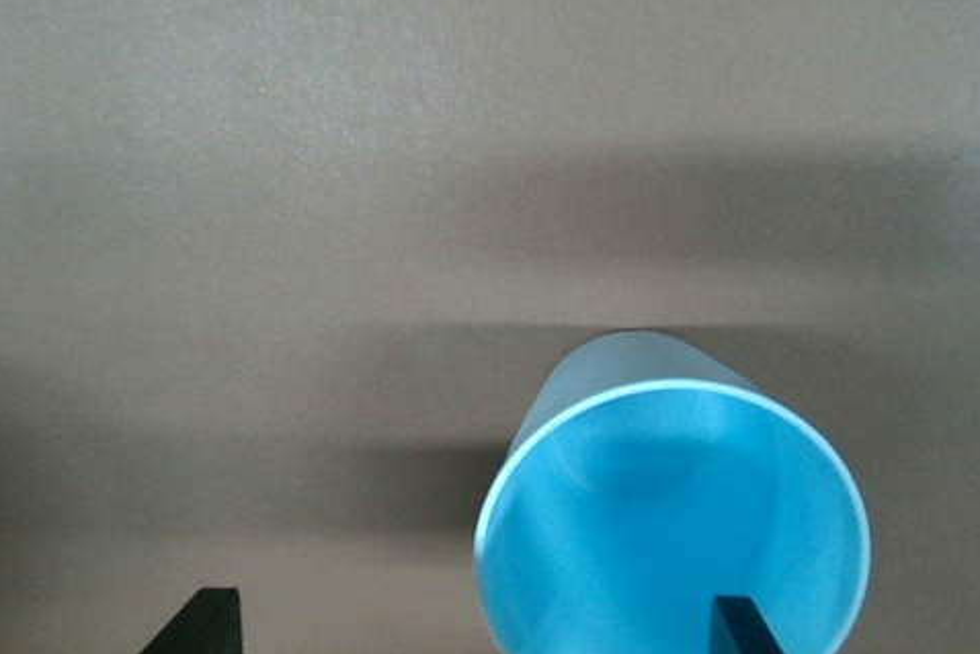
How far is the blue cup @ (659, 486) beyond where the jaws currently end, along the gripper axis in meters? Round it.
0.07
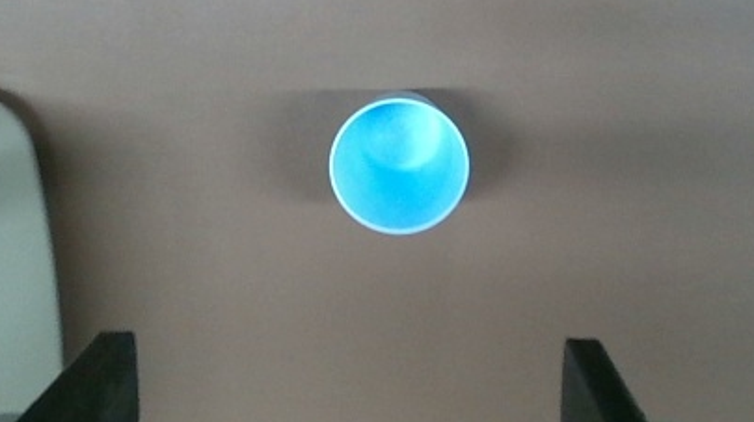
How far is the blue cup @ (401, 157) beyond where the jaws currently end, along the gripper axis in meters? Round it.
0.31
